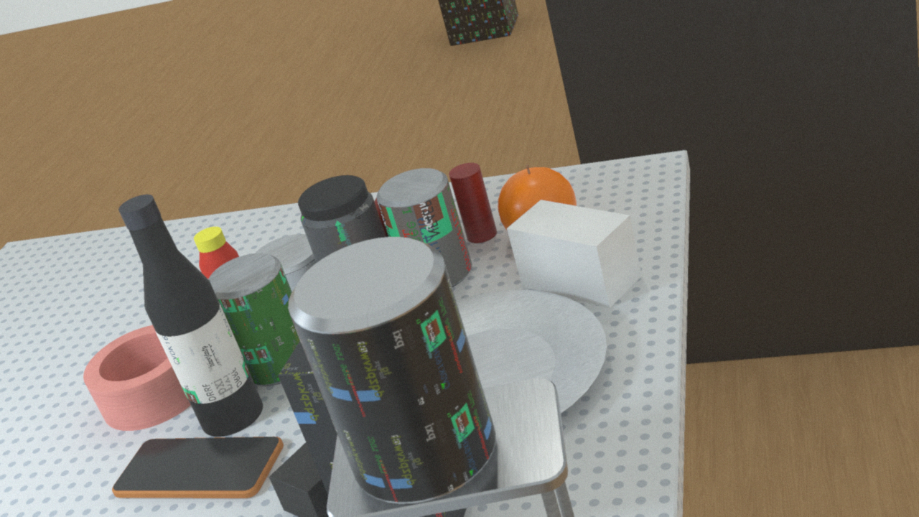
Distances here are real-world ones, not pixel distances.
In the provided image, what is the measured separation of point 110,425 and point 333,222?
292mm

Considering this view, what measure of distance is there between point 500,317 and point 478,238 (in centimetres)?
16.4

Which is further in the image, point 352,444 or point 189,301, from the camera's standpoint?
point 189,301

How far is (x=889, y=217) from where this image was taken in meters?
1.944

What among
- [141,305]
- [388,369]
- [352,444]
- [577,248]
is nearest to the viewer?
[388,369]

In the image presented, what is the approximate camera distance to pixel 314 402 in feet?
2.518

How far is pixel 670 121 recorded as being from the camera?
75.62 inches

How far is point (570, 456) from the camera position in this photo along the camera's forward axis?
2.822 ft

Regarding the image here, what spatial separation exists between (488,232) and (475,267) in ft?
0.179

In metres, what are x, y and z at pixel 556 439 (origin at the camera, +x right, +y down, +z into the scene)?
(0.047, 0.089, 0.537)

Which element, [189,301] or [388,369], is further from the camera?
[189,301]

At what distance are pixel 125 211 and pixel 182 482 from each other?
9.38 inches

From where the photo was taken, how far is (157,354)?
110.8cm

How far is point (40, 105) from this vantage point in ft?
15.885

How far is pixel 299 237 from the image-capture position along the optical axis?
1223 mm

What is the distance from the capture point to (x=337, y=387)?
49.0 cm

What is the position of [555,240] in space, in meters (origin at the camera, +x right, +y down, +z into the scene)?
(0.089, -0.016, 1.017)
